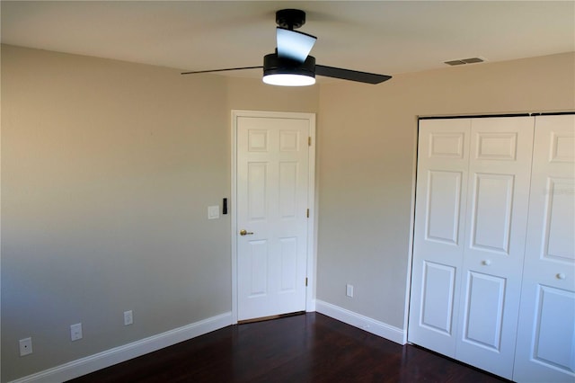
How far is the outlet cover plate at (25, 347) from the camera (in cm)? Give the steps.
Edges: (25, 337), (25, 355)
Actual span ≈ 12.3 cm
Span in the image = 355 - 337 = 18 px
Focal length ≈ 380 px
Depth = focal length * actual span / span in the image = 380 * 12.3 / 18 = 259.7 cm
